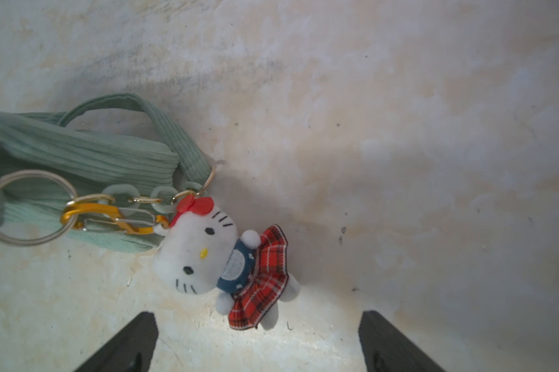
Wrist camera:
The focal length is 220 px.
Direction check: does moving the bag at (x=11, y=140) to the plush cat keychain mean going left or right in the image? right
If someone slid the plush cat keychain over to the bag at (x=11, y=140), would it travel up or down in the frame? up
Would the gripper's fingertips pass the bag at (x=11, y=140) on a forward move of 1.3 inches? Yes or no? no
